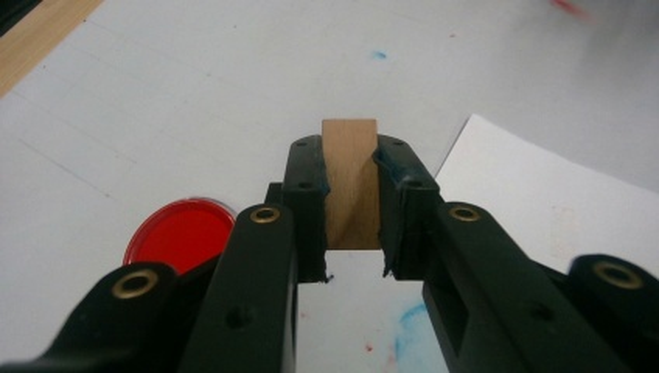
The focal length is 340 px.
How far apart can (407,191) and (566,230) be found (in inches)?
6.76

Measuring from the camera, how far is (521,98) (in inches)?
9.25

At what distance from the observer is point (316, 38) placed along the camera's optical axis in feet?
0.901

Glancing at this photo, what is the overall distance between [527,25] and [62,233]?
1.228ft

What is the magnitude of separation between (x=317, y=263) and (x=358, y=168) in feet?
0.106

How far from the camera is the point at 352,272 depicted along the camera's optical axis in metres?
0.201

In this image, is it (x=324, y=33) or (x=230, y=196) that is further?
(x=324, y=33)

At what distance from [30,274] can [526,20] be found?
0.401 meters

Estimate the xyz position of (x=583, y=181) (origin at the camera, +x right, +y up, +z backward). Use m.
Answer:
(0.160, 0.003, -0.209)

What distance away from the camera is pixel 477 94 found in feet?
0.786

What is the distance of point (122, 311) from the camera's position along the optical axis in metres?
0.054

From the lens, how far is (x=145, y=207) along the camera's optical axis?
23.1 cm

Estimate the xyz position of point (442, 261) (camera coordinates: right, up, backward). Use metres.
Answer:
(0.026, -0.018, -0.078)

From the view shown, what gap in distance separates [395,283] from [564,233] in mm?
106

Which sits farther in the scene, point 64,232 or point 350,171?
point 64,232

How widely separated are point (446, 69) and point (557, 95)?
77 mm

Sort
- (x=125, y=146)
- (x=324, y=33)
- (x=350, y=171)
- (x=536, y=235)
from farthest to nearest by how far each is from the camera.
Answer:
(x=324, y=33)
(x=125, y=146)
(x=536, y=235)
(x=350, y=171)

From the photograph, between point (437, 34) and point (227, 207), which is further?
point (437, 34)

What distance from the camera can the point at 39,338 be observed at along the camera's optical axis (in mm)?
204

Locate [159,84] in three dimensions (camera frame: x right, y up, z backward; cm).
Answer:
(-13.7, 8.2, -27.2)

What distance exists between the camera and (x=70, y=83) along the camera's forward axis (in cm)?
28.3

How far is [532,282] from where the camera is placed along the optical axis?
5.8cm

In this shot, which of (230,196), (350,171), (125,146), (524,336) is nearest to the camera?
(524,336)
